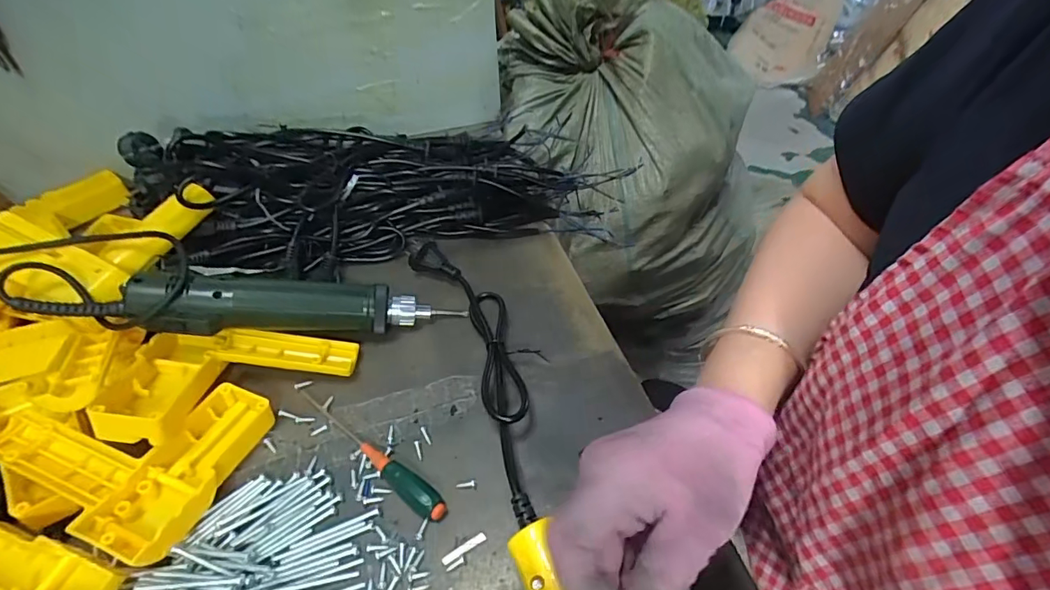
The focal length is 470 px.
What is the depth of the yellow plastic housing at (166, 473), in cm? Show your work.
Opposite edges: (104, 552), (268, 400)
Actual span across the view ≈ 14.9 cm
Span in the image = √((268 − 104)² + (552 − 400)²) = 224 px
Distance = focal length × actual span ÷ span in the image = 470 × 14.9 ÷ 224 = 31.3 cm
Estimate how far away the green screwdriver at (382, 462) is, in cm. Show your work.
Opposite edges: (298, 387), (433, 521)
Actual span across the view ≈ 13.6 cm
Span in the image = √((433 − 298)² + (521 − 387)²) = 190 px
Distance = focal length × actual span ÷ span in the image = 470 × 13.6 ÷ 190 = 33.6 cm
